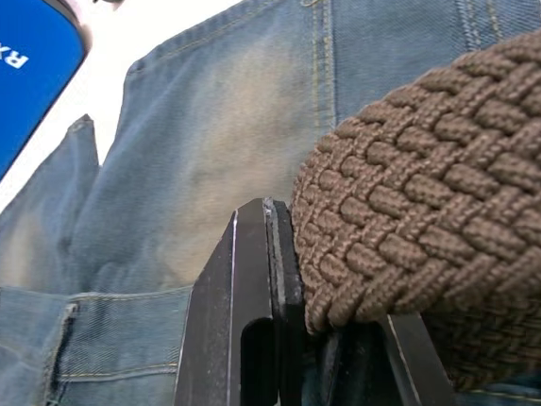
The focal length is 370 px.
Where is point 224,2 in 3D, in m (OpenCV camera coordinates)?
(-0.038, -0.162, 0.299)

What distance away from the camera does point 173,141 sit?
0.256 meters

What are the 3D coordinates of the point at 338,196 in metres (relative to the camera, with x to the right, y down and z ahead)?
(0.012, -0.001, 0.064)

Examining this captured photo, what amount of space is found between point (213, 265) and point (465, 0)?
0.516 ft

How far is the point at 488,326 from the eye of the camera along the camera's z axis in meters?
0.078

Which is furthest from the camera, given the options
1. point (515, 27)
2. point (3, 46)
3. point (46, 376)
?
point (3, 46)

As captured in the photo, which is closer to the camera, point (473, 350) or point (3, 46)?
point (473, 350)

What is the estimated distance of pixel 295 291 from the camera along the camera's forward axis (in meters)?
0.060

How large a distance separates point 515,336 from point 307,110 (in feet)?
0.451

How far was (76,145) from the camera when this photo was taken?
1.218 ft

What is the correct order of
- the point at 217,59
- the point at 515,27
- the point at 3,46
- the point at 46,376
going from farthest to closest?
the point at 3,46
the point at 217,59
the point at 46,376
the point at 515,27

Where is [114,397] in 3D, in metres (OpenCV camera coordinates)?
(-0.071, 0.088, 0.165)

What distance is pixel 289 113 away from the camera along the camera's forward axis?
0.195m

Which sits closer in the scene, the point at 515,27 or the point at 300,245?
the point at 300,245

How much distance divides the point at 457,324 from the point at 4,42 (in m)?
0.546

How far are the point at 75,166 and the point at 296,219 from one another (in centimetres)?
34.0

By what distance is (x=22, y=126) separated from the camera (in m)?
0.497

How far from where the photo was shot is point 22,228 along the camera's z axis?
388 millimetres

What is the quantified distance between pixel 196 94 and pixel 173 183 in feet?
0.228

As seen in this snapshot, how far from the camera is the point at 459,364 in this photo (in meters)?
0.082

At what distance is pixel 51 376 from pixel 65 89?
1.390ft

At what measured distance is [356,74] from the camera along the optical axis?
6.92 inches
